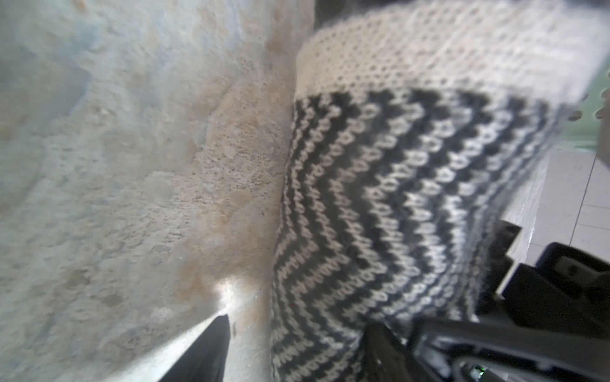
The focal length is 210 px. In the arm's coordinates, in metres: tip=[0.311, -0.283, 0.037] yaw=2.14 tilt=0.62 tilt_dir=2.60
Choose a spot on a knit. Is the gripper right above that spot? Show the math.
Knit: pixel (437, 89)
Where the gripper would land: (298, 318)
Offset right in the image ≈ 0.015 m
Offset up in the image ≈ 0.082 m
Image right, in the arm's axes = (cos(yaw), sin(yaw)) = (cos(2.14), sin(2.14)) = (-0.539, 0.842)
Image up, in the arm's axes = (-sin(yaw), cos(yaw)) = (-0.842, -0.539)
Move = offset right × image right + offset up × image up = 0.015 × (-0.539, 0.842) + 0.082 × (-0.842, -0.539) = (-0.077, -0.032) m
Target = tip + move = (0.311, -0.283) + (-0.077, -0.032) = (0.234, -0.315) m
Length of the move = √((-0.077)² + (-0.032)²) = 0.083 m
Lined up (within 0.02 m)? 0.083 ≥ 0.02, so no
